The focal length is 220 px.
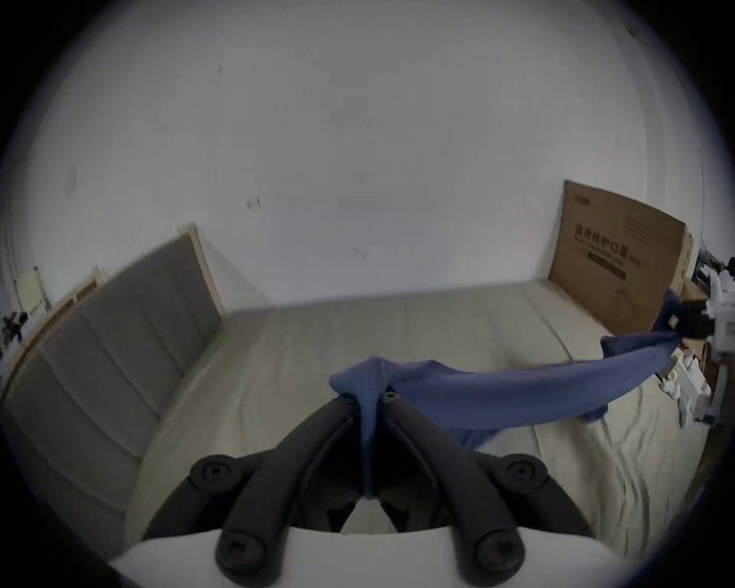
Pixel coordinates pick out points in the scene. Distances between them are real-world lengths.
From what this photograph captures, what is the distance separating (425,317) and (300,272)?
45.8 centimetres

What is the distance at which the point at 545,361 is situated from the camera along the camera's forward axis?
43.5 cm

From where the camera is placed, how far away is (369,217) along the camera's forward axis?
2.248ft

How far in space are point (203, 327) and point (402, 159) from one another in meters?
0.878

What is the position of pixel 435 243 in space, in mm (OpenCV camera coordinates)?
(244, -184, 743)

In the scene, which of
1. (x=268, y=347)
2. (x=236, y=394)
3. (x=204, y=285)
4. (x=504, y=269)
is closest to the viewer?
(x=236, y=394)

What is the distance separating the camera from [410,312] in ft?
2.288

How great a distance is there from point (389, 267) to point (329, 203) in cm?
30.2

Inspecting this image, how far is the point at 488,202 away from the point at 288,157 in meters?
0.704

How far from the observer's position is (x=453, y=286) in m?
0.831

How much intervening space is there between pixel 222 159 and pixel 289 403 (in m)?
0.764

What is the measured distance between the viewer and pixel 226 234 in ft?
2.153

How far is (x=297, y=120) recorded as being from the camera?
0.506 m

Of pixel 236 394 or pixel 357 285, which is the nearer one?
pixel 236 394

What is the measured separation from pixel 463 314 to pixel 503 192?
19.34 inches

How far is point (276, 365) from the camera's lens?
20.59 inches

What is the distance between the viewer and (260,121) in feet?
1.609

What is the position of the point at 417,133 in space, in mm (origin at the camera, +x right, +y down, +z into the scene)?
(157, -510, 556)

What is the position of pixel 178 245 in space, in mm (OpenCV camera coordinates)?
(-627, -165, 531)

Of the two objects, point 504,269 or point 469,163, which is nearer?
point 469,163

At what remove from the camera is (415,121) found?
53.3cm

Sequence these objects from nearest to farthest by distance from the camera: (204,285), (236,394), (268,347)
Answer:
1. (236,394)
2. (268,347)
3. (204,285)
